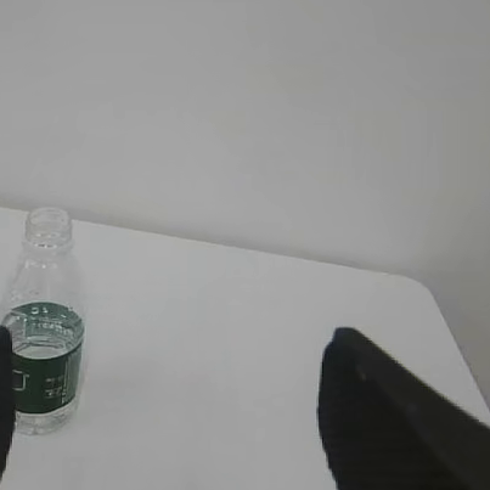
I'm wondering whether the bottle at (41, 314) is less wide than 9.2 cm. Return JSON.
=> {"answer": true}
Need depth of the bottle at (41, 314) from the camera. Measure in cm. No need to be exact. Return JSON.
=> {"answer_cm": 39}
